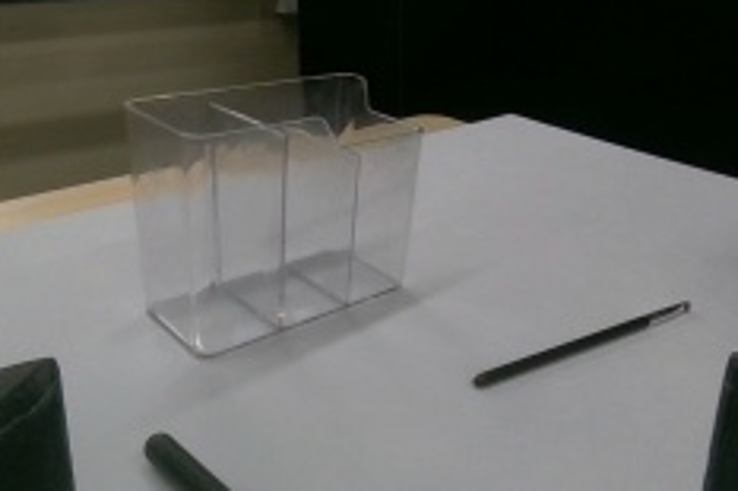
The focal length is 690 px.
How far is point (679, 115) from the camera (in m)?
1.014
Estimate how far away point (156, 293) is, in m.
0.320
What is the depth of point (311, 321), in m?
0.338
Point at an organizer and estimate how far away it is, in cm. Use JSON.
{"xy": [277, 169], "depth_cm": 28.0}
